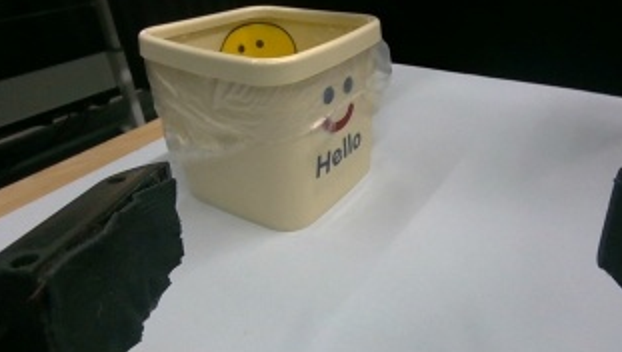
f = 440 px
Q1. What is the Euclidean distance between pixel column 215, row 105 and pixel column 571, row 175? Use centimetres. Leave out the unit.
A1. 33.7

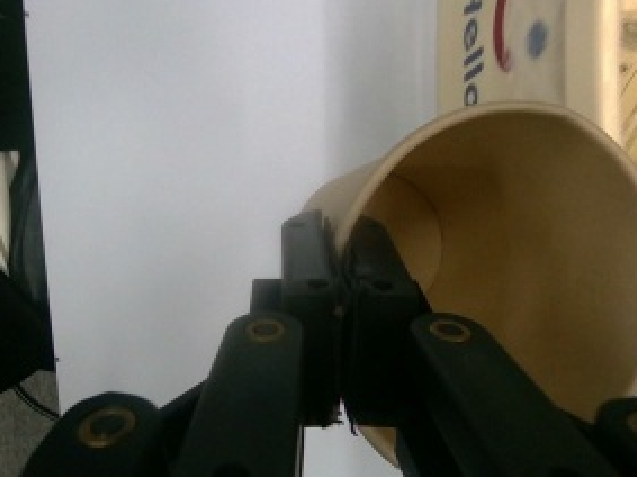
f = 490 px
Q2. What is the Euclidean distance between pixel column 593, row 280 and pixel column 410, row 300? Use centimetres. Leave out the unit.
A2. 5.8

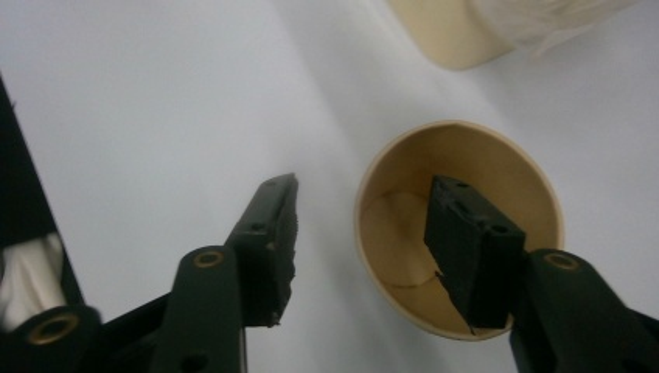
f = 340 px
Q3. What is the Euclidean distance between pixel column 605, row 257 and pixel column 636, row 139? Use centimetres. Leave out the unit.
A3. 8.1

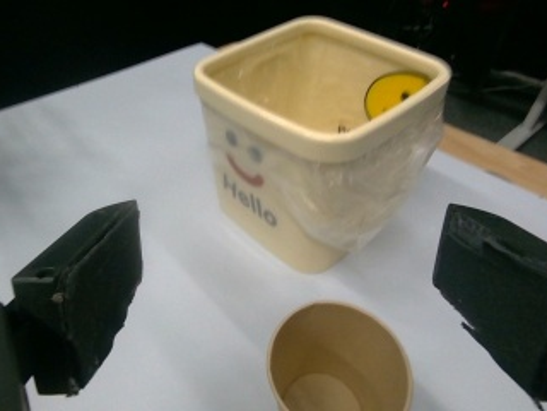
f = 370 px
Q4. What is the Euclidean distance between pixel column 219, row 250 and pixel column 23, row 336? Use centimetres. Leave out the unit.
A4. 28.7

